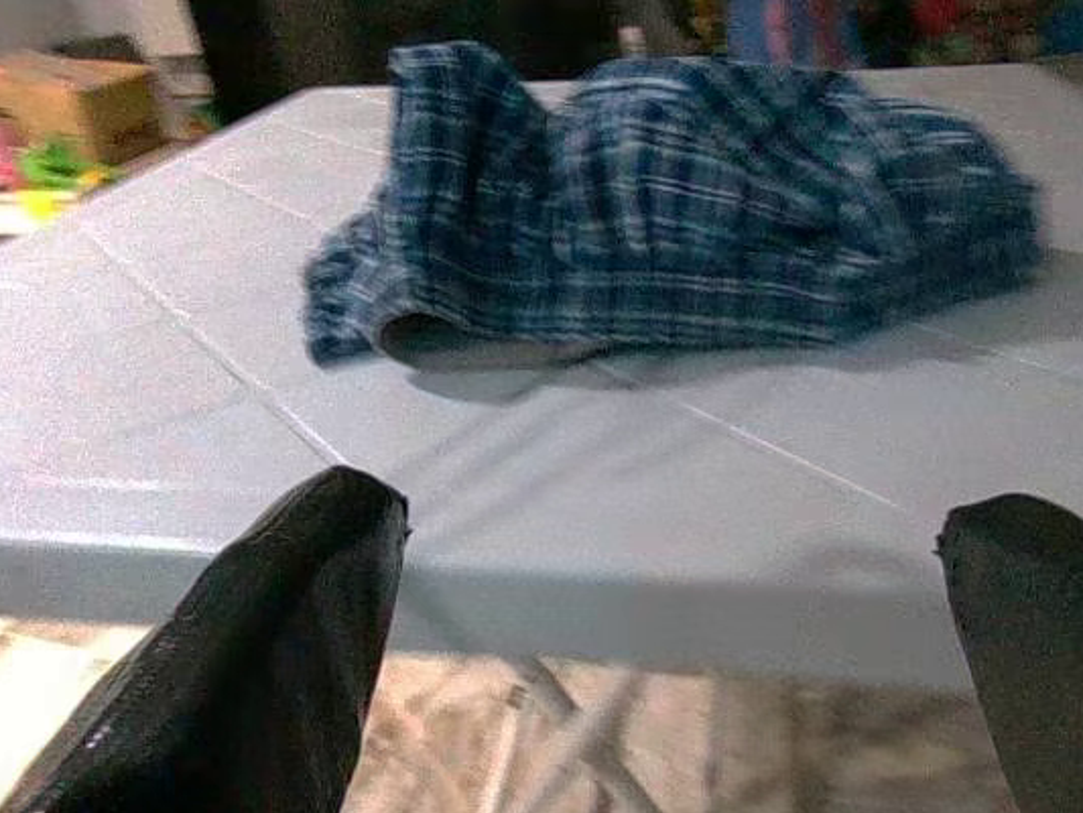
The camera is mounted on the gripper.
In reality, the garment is 4.2 in wide.
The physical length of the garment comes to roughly 9.7 in.
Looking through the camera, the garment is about 11.5 in away.
